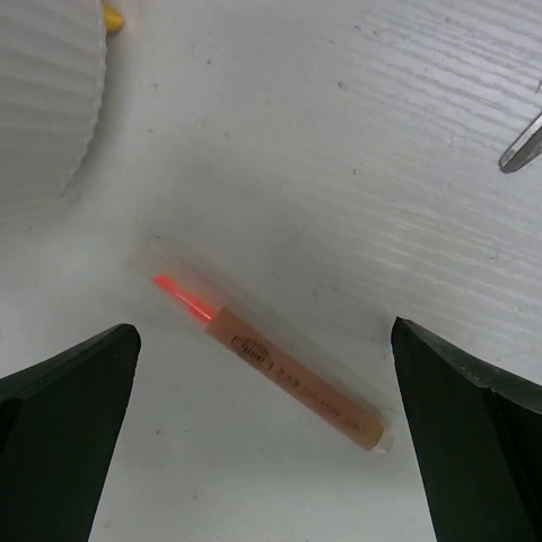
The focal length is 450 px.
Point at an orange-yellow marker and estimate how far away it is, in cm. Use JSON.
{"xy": [361, 426], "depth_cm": 17.0}
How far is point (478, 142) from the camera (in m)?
0.140
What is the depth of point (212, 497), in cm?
19.2
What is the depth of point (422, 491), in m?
0.173
